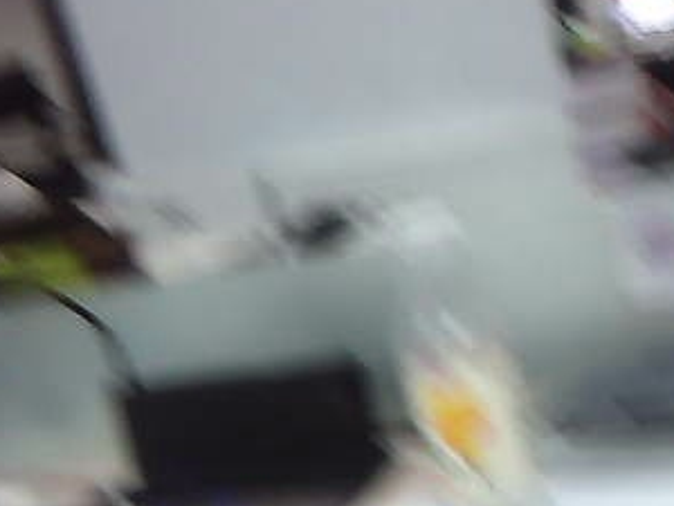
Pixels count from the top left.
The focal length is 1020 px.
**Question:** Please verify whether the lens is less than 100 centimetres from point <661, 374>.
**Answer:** yes

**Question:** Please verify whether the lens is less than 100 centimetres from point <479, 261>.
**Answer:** yes

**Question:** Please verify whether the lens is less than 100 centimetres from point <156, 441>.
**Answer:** yes

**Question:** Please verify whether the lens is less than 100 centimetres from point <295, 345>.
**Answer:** yes

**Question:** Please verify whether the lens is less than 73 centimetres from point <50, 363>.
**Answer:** no

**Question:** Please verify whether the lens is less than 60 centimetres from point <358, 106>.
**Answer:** no

